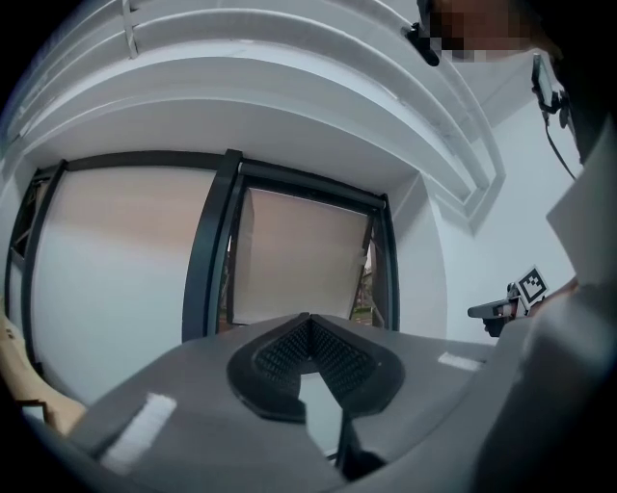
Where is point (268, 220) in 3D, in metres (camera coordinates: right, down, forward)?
(-0.220, -0.123, 0.767)

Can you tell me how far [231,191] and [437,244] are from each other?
957mm

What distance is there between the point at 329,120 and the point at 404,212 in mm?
633

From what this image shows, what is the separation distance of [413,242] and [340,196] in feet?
1.520

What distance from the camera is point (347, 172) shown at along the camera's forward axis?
0.743 meters

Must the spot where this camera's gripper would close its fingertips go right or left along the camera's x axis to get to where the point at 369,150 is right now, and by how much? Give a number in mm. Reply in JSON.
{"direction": "right", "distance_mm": 274}

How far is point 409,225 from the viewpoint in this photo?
2.340 feet

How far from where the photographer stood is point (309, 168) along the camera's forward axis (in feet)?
2.398

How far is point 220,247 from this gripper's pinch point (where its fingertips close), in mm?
526

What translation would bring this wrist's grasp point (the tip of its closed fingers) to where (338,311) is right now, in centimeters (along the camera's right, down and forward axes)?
(20.4, 43.3, 86.0)

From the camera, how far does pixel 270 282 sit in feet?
2.648

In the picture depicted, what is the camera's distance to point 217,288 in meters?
0.466

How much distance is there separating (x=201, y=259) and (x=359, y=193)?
0.831m

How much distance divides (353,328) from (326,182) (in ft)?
2.472

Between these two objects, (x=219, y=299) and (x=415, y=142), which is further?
(x=415, y=142)

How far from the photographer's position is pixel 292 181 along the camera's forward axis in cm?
67.1

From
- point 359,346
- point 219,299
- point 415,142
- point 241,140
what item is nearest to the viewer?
point 359,346

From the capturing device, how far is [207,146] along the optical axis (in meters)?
0.550

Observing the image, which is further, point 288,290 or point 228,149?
point 288,290

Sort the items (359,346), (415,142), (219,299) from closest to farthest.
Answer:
1. (359,346)
2. (219,299)
3. (415,142)

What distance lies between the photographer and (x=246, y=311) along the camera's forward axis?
779 millimetres

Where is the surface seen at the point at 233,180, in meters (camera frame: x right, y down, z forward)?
(-0.332, -0.279, 0.572)

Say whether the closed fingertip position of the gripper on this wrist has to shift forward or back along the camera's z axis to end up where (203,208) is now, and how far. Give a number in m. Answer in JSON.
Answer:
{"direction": "forward", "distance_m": 0.376}

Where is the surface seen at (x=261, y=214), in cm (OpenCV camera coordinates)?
(-25.4, -15.8, 75.2)

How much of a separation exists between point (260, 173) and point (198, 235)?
0.384 metres

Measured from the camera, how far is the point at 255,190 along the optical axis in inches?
28.67
